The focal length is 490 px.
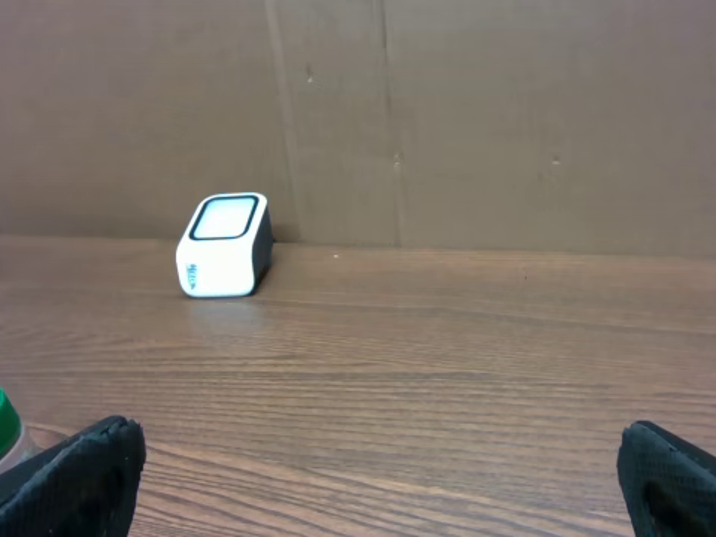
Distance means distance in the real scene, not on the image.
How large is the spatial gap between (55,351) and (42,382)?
2.11 inches

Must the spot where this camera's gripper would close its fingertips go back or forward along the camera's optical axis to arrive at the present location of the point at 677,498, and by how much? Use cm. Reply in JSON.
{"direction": "back", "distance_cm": 1.9}

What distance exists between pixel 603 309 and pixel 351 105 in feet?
1.226

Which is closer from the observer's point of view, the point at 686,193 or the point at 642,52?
the point at 642,52

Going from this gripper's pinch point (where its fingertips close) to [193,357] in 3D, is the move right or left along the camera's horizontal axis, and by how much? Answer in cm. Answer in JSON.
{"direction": "left", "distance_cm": 16.1}

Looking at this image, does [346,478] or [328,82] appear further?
[328,82]

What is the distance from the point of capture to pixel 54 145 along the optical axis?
2.625 ft

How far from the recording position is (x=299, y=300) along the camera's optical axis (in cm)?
54.7

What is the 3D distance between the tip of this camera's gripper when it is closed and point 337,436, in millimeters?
273

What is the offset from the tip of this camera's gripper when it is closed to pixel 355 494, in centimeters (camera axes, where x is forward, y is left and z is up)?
(21.1, 0.7, -10.8)

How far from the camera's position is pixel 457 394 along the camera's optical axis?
0.378m

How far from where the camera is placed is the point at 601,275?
20.77 inches

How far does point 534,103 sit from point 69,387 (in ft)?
1.785

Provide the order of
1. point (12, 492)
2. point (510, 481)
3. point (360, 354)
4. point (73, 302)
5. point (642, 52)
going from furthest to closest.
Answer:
point (73, 302)
point (642, 52)
point (360, 354)
point (510, 481)
point (12, 492)

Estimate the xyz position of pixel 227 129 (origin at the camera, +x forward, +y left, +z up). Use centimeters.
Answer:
(67.2, 17.7, 19.1)

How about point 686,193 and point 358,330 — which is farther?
point 686,193

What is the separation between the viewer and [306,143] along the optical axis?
641mm

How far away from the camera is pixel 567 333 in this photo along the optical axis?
43.4 cm

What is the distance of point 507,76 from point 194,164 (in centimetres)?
45.0

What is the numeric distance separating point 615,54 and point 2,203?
1.013 meters

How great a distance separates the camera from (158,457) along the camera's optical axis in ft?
1.167

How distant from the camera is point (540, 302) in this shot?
19.23 inches

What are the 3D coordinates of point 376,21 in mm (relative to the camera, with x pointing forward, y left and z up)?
(544, -22, 280)

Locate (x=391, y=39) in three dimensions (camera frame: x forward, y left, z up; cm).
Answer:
(54.8, -3.9, 26.1)

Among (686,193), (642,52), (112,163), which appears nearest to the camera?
(642,52)

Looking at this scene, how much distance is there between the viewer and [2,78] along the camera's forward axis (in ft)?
2.546
